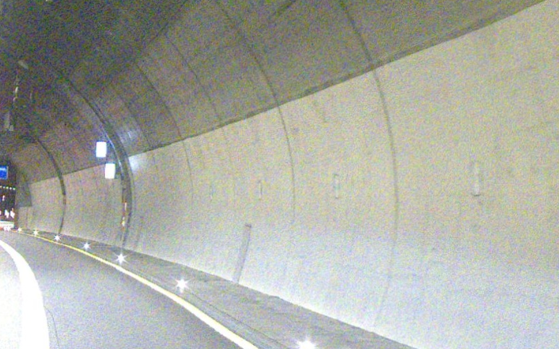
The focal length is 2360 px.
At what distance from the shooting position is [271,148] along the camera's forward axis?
42562 millimetres

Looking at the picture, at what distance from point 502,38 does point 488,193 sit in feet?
8.01

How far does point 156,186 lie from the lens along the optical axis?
251 feet

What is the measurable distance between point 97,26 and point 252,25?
26.2 metres

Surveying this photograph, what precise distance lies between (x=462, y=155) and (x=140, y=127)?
5177 cm

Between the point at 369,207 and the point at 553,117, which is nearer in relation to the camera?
the point at 553,117

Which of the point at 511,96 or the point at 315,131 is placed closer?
the point at 511,96

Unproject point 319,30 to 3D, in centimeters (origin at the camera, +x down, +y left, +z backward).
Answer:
(-189, -53, -3133)

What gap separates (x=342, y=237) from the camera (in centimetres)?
3307

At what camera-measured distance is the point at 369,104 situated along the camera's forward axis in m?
29.7

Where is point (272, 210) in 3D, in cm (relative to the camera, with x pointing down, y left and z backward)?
(64, 13, -4328)

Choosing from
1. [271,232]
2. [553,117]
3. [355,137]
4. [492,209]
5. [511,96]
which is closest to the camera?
[553,117]

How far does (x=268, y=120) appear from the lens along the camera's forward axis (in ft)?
138

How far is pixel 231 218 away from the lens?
51.4 m

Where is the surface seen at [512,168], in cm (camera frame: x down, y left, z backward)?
(-5, -206, -2121)

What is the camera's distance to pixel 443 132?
24.7 metres

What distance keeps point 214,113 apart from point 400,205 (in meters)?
23.6

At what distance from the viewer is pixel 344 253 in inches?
1290

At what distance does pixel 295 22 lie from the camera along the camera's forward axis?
108ft

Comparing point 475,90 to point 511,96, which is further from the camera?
point 475,90

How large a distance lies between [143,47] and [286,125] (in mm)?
17576

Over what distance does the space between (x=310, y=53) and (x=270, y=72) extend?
17.6ft

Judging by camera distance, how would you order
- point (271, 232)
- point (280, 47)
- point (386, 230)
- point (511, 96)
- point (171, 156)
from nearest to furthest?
1. point (511, 96)
2. point (386, 230)
3. point (280, 47)
4. point (271, 232)
5. point (171, 156)
